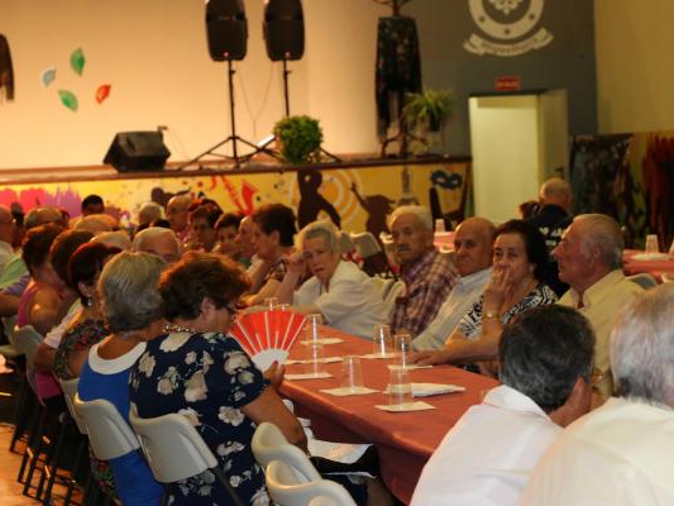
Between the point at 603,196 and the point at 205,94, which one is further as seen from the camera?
the point at 205,94

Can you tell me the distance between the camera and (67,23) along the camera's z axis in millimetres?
17653

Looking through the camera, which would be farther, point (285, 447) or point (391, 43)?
point (391, 43)

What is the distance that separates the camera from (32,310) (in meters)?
6.76

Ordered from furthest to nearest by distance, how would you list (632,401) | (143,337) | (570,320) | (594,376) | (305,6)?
1. (305,6)
2. (143,337)
3. (594,376)
4. (570,320)
5. (632,401)

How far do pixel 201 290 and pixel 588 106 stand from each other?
11.8 metres

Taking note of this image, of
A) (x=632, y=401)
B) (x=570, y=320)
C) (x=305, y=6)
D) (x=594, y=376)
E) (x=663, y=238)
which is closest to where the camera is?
(x=632, y=401)

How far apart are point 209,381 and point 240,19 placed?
11440mm

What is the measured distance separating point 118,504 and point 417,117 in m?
10.00

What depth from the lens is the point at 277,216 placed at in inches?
314

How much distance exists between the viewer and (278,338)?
484 centimetres

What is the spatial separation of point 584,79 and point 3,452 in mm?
9642

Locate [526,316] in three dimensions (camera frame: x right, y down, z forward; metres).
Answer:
(0.41, 0.14, 2.79)

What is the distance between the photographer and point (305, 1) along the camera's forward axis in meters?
17.6

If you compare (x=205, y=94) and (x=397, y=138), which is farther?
(x=205, y=94)

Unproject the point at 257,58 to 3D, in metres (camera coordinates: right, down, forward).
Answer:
(-1.12, -2.74, 18.17)

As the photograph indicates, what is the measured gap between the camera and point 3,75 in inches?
684

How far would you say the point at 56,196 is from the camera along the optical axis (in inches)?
535

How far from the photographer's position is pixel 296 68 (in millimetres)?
18458

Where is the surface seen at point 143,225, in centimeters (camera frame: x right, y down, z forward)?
(-157, -22, 1049)

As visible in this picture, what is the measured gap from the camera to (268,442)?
129 inches

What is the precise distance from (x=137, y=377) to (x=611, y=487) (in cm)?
224

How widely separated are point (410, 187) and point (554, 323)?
460 inches
